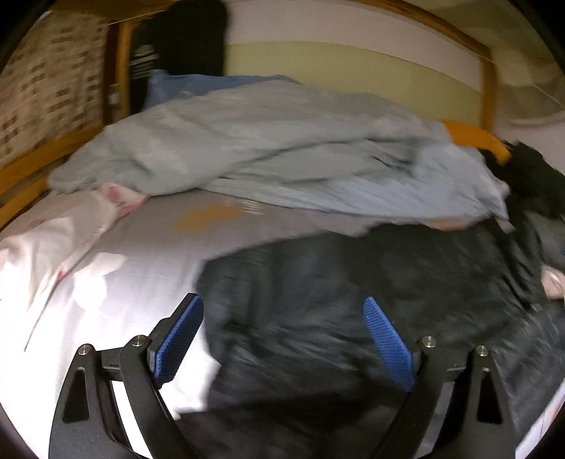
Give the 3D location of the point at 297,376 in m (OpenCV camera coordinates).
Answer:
(0.013, 0.117, 0.155)

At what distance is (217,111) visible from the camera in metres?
0.514

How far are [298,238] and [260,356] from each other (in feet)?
0.447

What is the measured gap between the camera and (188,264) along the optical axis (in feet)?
1.006

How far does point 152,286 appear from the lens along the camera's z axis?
0.259 meters

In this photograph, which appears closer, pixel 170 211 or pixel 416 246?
pixel 416 246

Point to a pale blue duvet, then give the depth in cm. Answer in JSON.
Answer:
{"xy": [283, 155], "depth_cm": 51.3}

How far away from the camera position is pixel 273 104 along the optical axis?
533 mm

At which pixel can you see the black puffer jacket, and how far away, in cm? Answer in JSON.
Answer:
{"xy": [371, 282], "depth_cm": 22.4}

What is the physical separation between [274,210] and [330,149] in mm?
228

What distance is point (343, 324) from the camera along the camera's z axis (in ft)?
0.650

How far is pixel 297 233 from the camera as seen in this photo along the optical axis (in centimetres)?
39.5

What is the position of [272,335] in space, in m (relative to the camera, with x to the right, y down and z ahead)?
(-0.008, 0.092, 0.187)

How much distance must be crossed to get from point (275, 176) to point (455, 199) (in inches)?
20.25

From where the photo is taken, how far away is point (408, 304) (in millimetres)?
217

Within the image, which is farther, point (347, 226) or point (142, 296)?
point (347, 226)

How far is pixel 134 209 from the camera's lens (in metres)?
0.468

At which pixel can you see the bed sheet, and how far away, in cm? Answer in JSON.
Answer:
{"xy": [106, 290], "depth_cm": 23.9}

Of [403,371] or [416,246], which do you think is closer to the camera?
[403,371]

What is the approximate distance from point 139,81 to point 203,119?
621 mm
